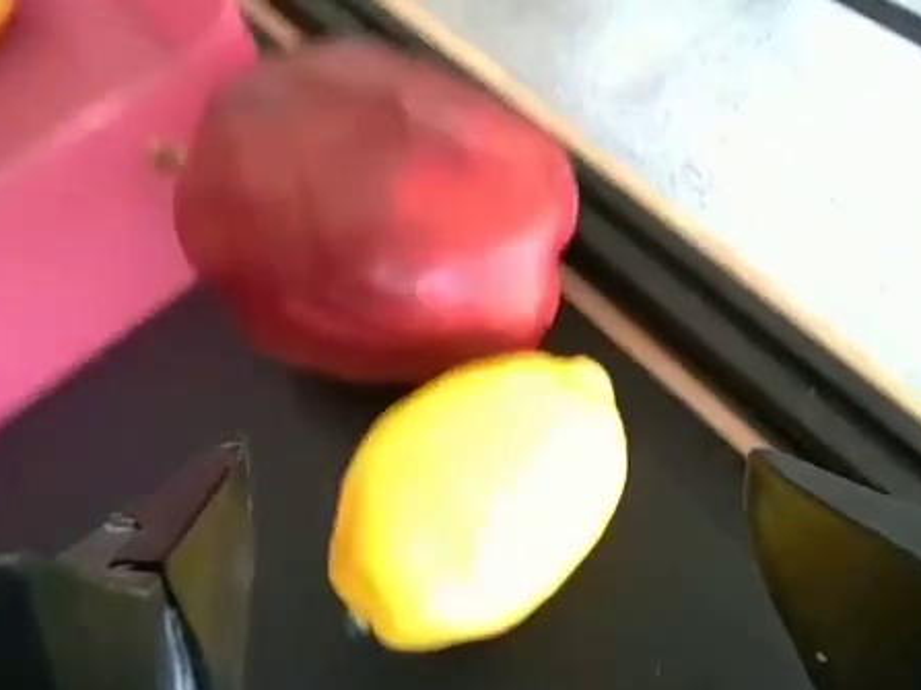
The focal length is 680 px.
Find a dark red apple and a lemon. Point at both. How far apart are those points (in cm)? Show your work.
Dark red apple: at (378, 207), depth: about 13.4 cm
Lemon: at (481, 495), depth: about 12.5 cm
Offset across the image: about 5.9 cm
Depth offset = 13.4 - 12.5 = 0.9 cm
Total distance = sqrt(offset across the image^2 + depth offset^2) = sqrt(5.9^2 + 0.9^2) = 6.0 cm
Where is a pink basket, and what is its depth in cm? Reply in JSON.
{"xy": [1, 248], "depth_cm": 16.1}
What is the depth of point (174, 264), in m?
0.197
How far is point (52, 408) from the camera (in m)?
0.189
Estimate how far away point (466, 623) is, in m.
0.125
